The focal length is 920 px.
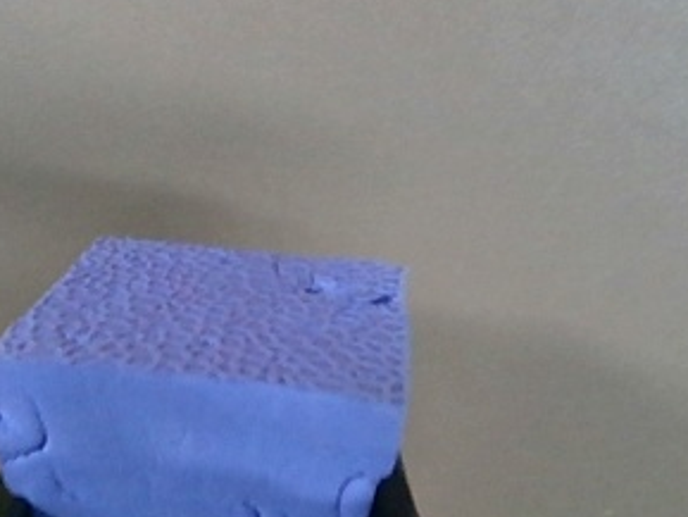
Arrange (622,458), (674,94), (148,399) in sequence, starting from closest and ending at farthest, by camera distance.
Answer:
(148,399)
(674,94)
(622,458)

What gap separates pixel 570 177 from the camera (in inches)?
10.82

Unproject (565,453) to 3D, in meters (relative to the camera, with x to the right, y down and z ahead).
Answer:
(0.065, 0.057, 0.291)

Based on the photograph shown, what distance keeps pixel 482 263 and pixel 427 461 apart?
0.209 feet

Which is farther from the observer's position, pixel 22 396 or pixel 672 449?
pixel 672 449

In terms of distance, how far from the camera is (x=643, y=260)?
27.8 centimetres

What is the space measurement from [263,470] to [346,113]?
16.4cm

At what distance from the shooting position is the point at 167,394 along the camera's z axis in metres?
0.127

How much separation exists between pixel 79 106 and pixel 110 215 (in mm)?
36

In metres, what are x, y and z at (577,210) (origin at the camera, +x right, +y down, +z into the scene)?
(0.068, -0.015, 0.276)

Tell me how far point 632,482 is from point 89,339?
0.205 meters

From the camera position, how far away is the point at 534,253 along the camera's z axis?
0.919 ft

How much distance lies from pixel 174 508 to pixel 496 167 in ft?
0.562

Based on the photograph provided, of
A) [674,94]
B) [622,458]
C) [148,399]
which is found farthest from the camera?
[622,458]

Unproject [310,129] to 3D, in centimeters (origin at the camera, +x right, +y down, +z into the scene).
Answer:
(-1.0, -3.9, 27.9)

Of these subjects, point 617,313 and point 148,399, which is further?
point 617,313

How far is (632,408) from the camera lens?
0.939ft

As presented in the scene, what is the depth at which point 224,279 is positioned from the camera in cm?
16.5

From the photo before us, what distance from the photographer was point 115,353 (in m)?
0.131

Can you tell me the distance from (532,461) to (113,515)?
7.22 inches

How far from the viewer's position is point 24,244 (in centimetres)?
29.4

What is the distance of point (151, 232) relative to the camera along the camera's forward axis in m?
0.289

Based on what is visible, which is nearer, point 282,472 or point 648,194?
point 282,472
